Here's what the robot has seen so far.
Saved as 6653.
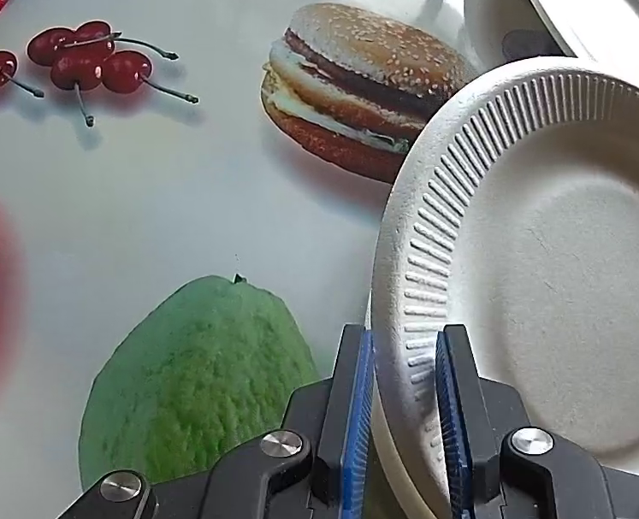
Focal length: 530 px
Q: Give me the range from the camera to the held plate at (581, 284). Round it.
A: about 16 cm
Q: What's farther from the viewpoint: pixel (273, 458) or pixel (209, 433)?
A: pixel (209, 433)
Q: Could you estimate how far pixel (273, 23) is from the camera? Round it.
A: about 19 cm
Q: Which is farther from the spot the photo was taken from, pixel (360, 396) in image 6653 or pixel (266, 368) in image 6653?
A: pixel (266, 368) in image 6653
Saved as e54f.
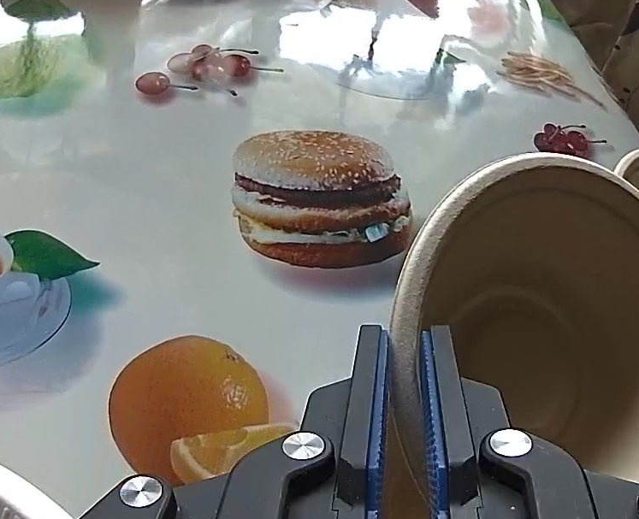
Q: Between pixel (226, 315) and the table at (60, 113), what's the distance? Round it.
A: about 14 cm
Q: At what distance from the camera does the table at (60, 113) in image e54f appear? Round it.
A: about 24 cm
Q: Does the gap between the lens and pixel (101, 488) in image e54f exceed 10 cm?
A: yes
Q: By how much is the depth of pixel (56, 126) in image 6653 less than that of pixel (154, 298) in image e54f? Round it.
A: 6 cm
